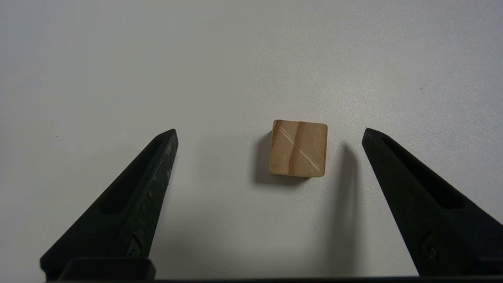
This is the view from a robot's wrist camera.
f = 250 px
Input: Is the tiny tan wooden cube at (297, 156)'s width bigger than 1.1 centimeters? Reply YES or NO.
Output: YES.
